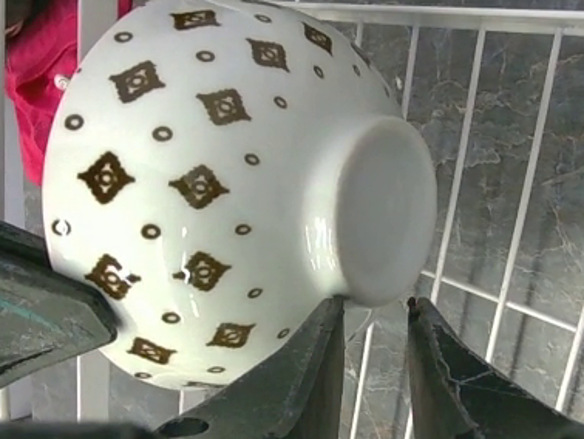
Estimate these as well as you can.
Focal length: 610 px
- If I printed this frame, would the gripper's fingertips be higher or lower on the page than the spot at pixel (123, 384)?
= higher
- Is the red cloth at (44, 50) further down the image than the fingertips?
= no
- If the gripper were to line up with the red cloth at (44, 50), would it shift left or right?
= left
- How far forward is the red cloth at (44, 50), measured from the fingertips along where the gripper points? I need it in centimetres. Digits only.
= 33.6
